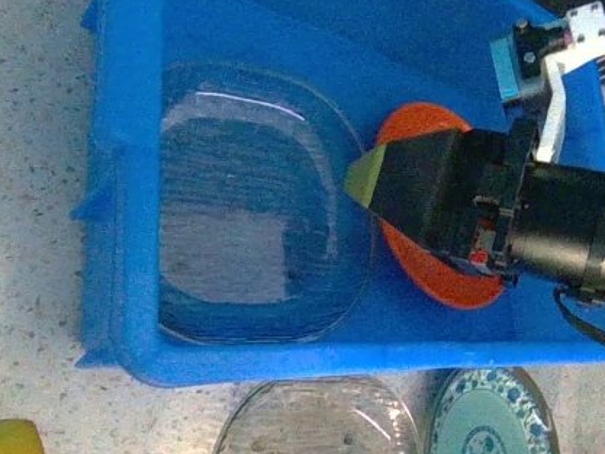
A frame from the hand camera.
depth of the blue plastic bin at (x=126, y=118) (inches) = 7.3
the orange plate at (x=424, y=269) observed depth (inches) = 14.9
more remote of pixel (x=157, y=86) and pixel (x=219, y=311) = pixel (x=219, y=311)
